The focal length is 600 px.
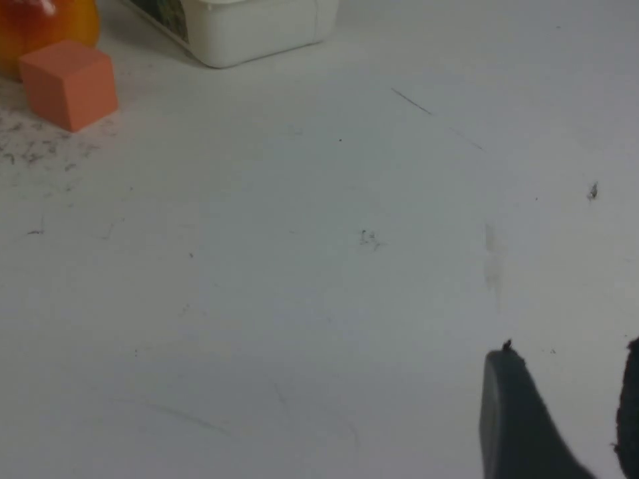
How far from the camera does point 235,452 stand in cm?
21.9

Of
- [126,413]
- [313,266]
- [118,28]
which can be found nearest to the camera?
[126,413]

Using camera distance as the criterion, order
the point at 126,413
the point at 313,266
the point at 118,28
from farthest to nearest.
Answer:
the point at 118,28, the point at 313,266, the point at 126,413

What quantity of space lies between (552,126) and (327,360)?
0.245 m

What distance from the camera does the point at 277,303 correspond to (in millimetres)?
271

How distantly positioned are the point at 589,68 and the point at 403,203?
236mm

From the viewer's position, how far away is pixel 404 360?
0.253 meters

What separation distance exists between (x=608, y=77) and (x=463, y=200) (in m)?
0.207

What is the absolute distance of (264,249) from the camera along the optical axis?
0.295m

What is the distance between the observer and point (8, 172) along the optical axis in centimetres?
32.8

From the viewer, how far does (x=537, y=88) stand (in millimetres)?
434

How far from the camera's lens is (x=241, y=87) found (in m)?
0.408

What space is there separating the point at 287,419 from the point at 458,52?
341 mm

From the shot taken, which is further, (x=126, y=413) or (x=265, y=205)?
(x=265, y=205)

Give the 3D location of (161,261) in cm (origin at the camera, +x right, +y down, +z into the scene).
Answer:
(-7.4, 1.0, 28.6)

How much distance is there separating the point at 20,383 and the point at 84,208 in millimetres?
103

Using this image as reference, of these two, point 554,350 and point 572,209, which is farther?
point 572,209

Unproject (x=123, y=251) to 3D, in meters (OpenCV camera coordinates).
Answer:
(-0.092, 0.006, 0.289)

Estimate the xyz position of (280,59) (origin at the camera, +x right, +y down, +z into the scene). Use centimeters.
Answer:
(-2.8, -13.0, 44.0)

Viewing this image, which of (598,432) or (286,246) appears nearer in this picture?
(598,432)

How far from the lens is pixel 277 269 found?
28.7cm

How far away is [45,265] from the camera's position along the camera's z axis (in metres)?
0.280

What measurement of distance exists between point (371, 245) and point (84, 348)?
5.48 inches
